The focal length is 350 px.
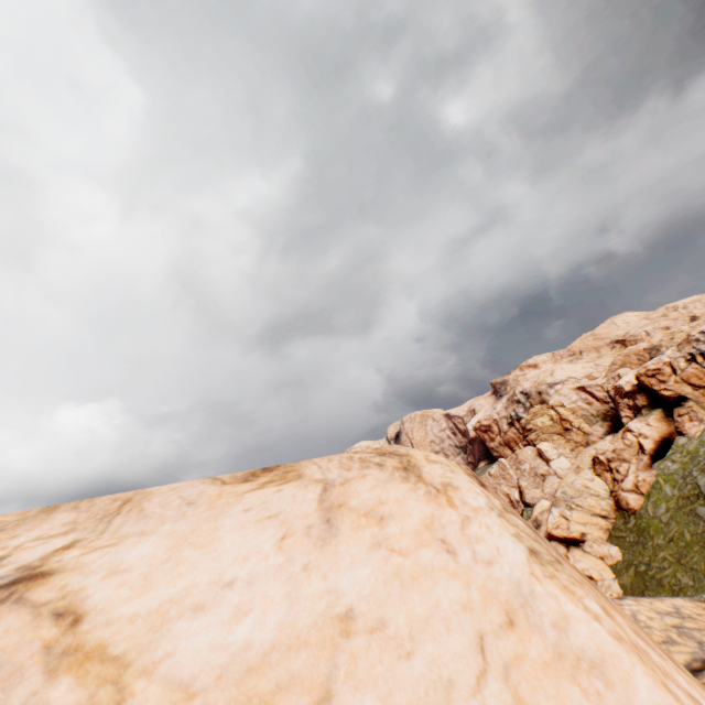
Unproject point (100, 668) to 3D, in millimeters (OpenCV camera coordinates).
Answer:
(-1989, 2494, 2785)

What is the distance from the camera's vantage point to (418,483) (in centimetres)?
557

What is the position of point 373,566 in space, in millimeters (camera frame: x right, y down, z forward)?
(240, 2392, 3936)

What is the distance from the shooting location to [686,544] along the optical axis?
23781mm

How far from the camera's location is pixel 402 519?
4.73 meters

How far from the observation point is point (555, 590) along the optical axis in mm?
3895

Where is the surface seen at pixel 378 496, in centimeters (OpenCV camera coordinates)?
(38, 210, 514)

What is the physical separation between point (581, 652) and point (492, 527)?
5.19 feet

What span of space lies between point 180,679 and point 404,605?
2.02m

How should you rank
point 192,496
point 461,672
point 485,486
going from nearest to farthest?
point 461,672
point 192,496
point 485,486

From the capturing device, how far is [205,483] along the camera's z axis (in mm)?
5172

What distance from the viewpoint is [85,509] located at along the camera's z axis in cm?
443

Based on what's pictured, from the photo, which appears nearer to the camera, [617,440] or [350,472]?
[350,472]

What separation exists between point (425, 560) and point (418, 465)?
6.68 ft

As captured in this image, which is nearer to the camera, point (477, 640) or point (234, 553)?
point (477, 640)

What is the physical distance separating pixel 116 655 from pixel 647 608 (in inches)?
371

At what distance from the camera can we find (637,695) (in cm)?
297

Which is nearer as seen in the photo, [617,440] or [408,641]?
[408,641]

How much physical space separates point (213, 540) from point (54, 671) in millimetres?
1516

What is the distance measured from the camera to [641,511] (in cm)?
2850

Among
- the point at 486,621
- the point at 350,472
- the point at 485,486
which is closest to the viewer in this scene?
the point at 486,621

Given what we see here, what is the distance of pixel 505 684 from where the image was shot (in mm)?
2939

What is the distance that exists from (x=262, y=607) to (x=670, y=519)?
34.5 metres
